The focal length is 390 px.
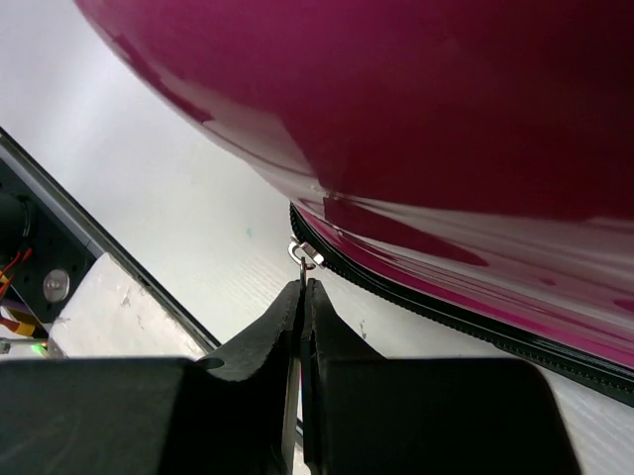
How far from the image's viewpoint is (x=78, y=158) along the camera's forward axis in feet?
1.158

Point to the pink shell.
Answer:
[416,98]

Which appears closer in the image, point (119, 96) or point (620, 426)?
point (620, 426)

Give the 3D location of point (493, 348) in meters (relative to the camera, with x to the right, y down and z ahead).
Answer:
(0.096, 0.060, 0.213)

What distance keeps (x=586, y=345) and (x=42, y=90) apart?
498 mm

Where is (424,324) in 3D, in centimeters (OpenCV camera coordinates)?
(6.1, 4.9, 22.8)

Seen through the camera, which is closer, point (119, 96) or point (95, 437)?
point (95, 437)

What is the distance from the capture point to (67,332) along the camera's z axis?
316 mm

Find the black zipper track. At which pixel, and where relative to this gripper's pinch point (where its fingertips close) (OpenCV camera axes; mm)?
(446, 312), offset (77, 21, 70)

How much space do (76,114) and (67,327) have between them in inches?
7.75

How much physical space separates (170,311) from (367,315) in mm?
147

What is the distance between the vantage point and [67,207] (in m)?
0.341

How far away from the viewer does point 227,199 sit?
28.9cm

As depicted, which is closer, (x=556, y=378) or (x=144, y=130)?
(x=556, y=378)

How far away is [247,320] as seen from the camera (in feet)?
0.875

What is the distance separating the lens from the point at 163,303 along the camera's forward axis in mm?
291

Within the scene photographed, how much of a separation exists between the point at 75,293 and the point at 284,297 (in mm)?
274

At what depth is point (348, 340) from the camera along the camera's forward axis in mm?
89

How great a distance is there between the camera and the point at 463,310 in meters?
0.216
